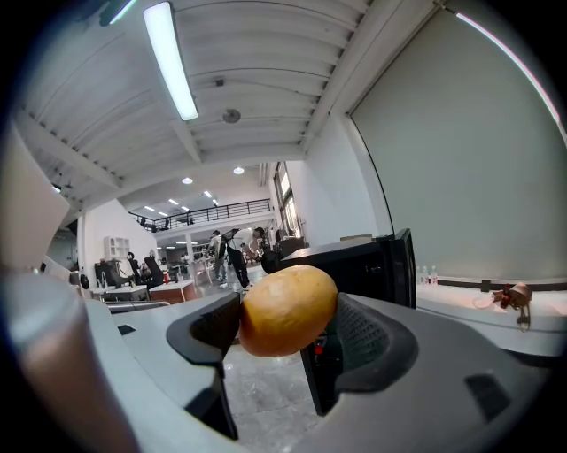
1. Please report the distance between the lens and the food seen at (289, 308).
Around 7.4 centimetres.
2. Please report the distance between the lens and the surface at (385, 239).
Around 38.6 centimetres.
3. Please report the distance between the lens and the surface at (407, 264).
Around 32.7 centimetres.
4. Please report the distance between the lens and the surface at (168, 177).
Around 199.1 centimetres.
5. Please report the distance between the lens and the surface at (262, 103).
Around 151.8 centimetres.
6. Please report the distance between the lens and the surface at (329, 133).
Around 177.7 centimetres.
